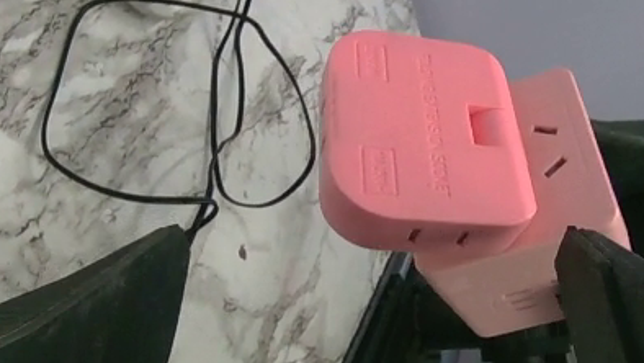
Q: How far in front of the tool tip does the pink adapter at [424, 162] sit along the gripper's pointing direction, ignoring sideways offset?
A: 2.2 cm
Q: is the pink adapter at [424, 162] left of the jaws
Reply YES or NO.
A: NO
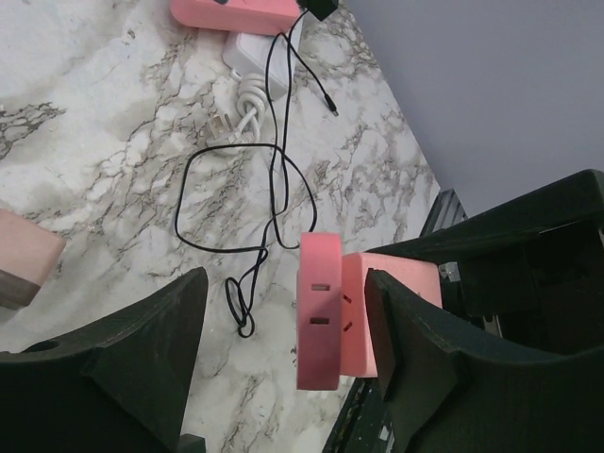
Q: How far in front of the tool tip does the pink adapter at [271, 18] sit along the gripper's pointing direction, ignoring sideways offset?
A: 32.7 cm
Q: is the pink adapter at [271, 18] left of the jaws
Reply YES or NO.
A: YES
